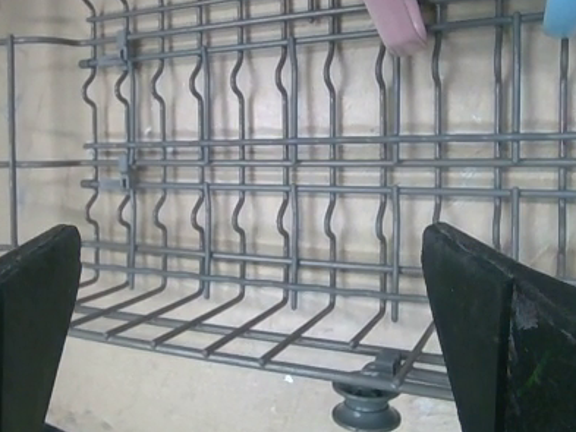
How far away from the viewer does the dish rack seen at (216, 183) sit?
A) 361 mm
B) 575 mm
A) 361 mm
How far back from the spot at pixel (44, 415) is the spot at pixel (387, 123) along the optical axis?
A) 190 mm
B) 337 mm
A) 190 mm
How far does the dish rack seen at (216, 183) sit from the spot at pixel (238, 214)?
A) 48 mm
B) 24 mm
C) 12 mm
B) 24 mm
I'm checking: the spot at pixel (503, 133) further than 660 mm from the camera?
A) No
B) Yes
A) No
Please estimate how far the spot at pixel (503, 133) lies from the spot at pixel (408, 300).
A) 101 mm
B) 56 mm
A) 101 mm
